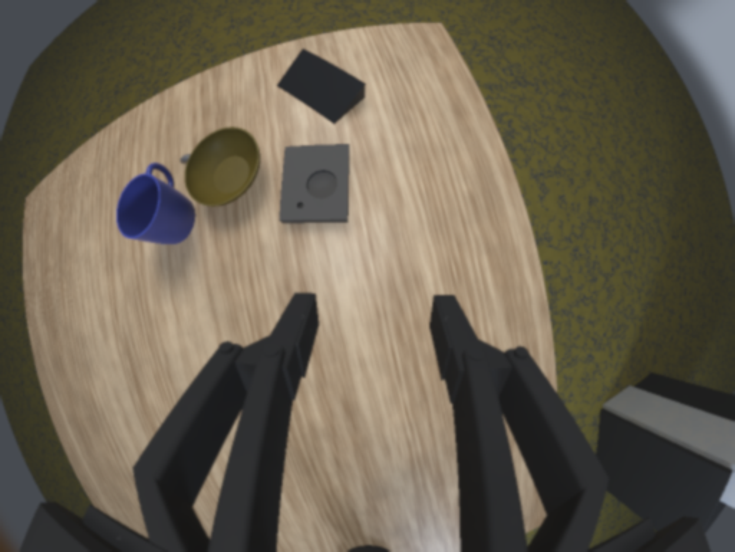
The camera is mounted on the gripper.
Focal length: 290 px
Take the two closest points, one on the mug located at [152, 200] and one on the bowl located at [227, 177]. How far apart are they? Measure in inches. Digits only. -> 0.5
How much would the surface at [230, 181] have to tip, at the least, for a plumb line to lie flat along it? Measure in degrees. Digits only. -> 90
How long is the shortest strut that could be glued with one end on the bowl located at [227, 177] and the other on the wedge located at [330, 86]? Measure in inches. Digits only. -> 3.9
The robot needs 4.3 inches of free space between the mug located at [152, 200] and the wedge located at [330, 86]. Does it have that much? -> yes
